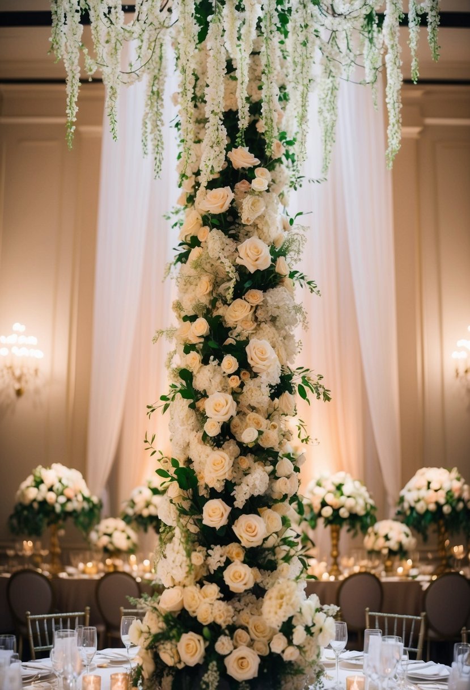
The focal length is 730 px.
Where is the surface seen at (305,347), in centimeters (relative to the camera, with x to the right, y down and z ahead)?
(67, 2, 691)

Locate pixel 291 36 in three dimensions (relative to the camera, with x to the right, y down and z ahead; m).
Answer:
(0.24, -1.28, 3.04)

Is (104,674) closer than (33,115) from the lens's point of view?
Yes

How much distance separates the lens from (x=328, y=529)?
260 inches

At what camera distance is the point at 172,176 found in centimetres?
721

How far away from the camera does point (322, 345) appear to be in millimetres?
6941

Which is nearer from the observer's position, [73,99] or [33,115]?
[73,99]

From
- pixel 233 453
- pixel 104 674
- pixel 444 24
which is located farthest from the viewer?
pixel 444 24

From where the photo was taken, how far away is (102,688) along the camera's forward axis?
9.22ft

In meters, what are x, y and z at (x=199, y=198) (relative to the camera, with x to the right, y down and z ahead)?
(-0.13, -0.53, 2.64)

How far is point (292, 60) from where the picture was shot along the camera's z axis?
3070mm

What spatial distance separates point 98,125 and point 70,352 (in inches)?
90.6

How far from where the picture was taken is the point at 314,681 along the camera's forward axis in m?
2.41

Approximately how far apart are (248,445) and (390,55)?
2097 mm

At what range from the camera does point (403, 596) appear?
561 centimetres

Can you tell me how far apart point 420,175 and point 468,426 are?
8.37 ft

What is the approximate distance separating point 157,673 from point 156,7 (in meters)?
2.60

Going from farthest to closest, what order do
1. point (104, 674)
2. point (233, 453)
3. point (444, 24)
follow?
point (444, 24)
point (104, 674)
point (233, 453)

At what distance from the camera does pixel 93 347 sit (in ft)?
22.6

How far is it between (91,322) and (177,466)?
15.8ft

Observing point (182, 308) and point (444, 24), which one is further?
point (444, 24)

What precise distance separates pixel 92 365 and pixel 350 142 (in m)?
3.28

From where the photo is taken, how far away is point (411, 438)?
697 cm
